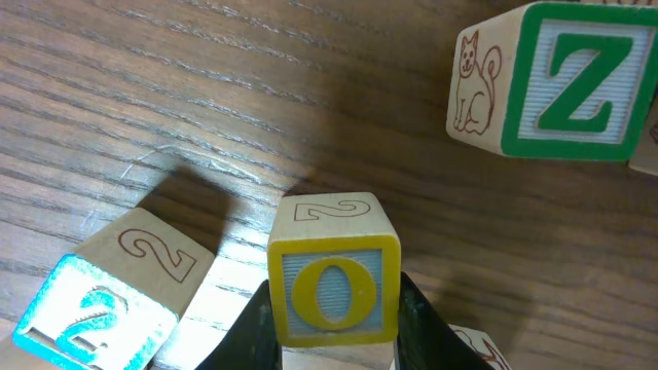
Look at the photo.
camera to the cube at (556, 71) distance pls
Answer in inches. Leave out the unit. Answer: 2.6
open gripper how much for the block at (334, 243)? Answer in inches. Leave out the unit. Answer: 1.2
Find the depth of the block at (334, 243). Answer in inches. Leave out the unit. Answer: 3.0
